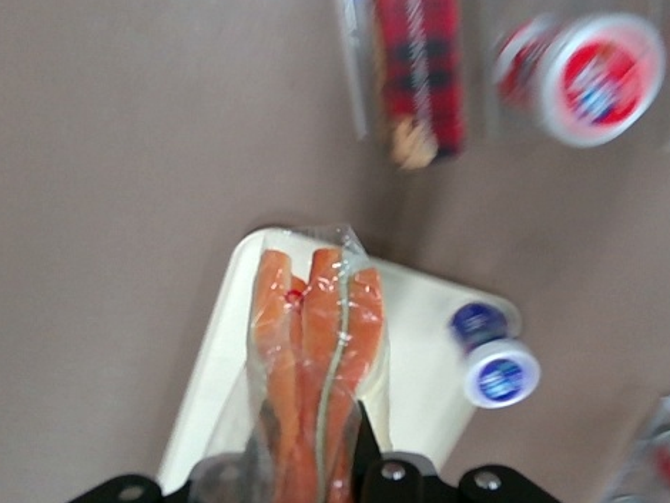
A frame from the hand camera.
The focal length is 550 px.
Operator: The tray at (221, 364) is how far from the camera?
Robot: 0.513 metres.
Operator: The sandwich at (315, 392) is how far from the camera?
Robot: 0.137 metres.
Operator: The surface at (399, 190) is how far from the camera?
Robot: 0.449 metres.
Operator: The surface at (496, 402) is how far from the camera?
Robot: 0.446 metres.
Operator: The surface at (261, 335) is how far from the camera?
Robot: 0.163 metres.
